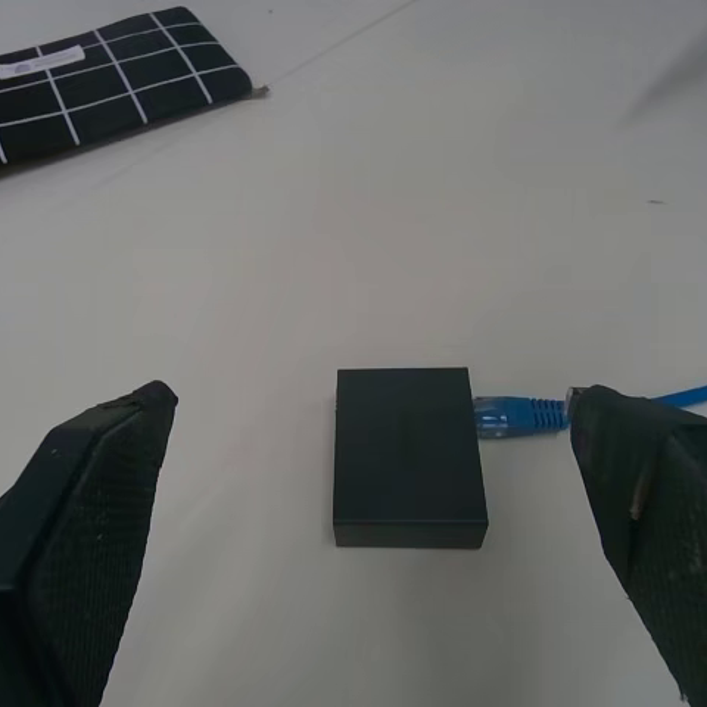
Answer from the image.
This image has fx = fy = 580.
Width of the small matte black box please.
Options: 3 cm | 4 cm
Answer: 4 cm
